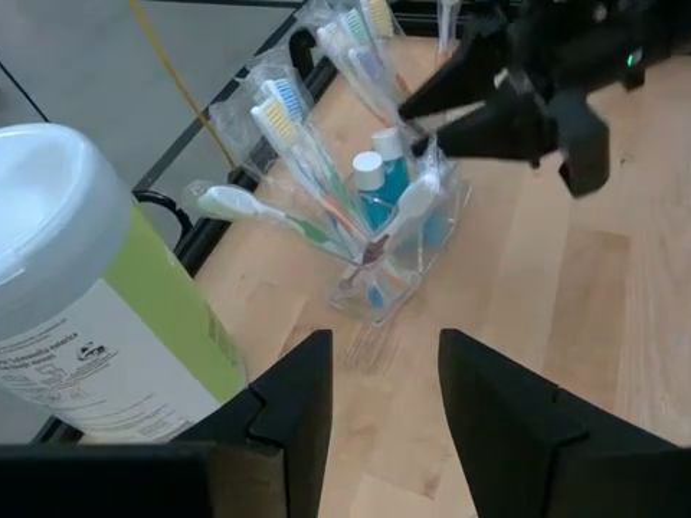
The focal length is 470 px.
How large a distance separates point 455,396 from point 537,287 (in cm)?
30.5

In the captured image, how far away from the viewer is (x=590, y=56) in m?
0.266

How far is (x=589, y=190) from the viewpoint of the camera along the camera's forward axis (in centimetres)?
25.9

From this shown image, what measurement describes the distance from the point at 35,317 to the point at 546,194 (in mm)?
399

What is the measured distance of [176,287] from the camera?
24.7 centimetres

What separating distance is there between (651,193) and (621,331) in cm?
14.8

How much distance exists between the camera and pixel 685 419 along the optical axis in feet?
0.967

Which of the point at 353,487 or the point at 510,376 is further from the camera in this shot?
the point at 353,487

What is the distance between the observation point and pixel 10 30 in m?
3.004

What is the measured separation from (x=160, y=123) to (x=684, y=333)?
220.0cm

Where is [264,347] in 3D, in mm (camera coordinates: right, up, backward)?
(-65, -70, -369)

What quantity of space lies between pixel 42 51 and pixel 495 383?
349.7 cm

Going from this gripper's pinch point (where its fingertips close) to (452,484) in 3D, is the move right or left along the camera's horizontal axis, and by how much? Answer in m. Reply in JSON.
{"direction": "right", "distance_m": 0.058}

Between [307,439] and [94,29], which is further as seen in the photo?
[94,29]

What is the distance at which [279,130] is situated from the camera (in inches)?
11.73

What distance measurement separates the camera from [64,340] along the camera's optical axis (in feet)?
0.632

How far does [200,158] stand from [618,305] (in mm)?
1811

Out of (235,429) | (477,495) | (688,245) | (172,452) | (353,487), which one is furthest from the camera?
(688,245)

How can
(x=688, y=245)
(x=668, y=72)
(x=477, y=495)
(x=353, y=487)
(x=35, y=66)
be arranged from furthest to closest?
1. (x=35, y=66)
2. (x=668, y=72)
3. (x=688, y=245)
4. (x=353, y=487)
5. (x=477, y=495)

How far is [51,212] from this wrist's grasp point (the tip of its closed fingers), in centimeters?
14.4

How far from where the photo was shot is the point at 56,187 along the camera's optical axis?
0.604 feet

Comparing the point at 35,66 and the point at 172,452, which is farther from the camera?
the point at 35,66

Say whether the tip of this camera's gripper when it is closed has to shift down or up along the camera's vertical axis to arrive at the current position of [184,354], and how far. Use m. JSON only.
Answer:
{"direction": "down", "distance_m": 0.033}

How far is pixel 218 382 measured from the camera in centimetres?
29.9

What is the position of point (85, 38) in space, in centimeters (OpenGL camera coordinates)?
(-157.2, 133.5, -278.6)

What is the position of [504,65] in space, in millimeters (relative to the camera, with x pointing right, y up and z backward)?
(110, 133, -322)

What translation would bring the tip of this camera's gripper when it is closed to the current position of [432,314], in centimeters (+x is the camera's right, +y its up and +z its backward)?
(5.9, -2.3, -25.7)
